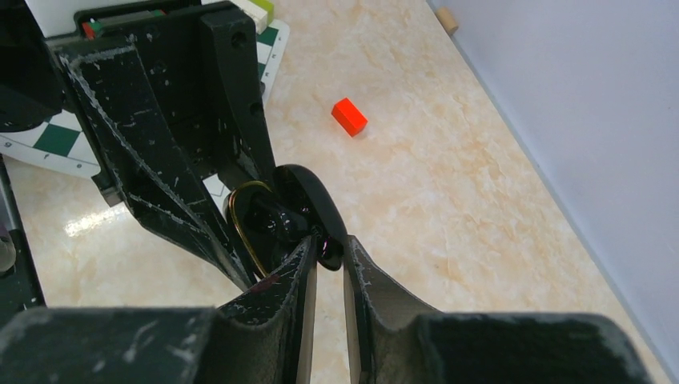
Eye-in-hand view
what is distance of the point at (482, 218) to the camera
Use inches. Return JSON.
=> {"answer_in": 21.1}
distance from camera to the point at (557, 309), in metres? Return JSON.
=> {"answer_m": 0.517}
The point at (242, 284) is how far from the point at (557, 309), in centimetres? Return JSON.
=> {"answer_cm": 53.0}
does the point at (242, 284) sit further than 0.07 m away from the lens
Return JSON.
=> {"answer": true}
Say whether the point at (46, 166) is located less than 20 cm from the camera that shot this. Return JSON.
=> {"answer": false}
